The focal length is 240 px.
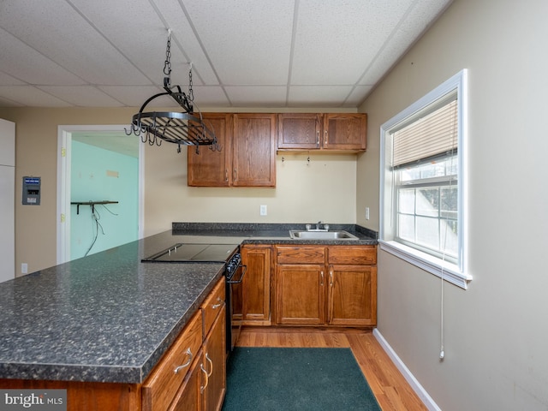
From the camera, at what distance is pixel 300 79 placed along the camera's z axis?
85.2 inches

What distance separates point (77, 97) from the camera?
2.58m

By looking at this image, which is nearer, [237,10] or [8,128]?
[237,10]

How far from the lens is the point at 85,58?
188 centimetres

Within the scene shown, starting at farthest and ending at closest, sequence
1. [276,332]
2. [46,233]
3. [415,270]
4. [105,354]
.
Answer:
[46,233]
[276,332]
[415,270]
[105,354]

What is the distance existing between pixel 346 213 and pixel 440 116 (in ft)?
5.20

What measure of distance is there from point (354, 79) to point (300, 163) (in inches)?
41.5

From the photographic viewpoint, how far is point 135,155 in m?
5.28

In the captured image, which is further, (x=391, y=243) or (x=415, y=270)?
(x=391, y=243)

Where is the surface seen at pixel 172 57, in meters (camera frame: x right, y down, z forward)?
(-0.77, -1.12, 1.85)

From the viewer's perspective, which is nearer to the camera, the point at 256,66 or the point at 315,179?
the point at 256,66

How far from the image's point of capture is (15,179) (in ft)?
9.35

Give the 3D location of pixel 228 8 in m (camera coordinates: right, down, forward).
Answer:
(-0.26, -1.12, 1.39)

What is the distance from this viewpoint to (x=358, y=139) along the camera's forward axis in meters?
2.59

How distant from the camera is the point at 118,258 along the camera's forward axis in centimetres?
155

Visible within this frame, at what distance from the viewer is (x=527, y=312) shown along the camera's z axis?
913 millimetres

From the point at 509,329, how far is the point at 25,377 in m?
1.59

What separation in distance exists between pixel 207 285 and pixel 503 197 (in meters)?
1.32

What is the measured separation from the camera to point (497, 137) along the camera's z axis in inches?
41.1

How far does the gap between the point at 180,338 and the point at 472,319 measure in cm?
133

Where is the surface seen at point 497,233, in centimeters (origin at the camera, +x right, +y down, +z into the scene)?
(96, 12, 104)

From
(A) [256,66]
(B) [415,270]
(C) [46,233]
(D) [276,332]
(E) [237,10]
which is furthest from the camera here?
(C) [46,233]

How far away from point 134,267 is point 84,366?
0.86 m
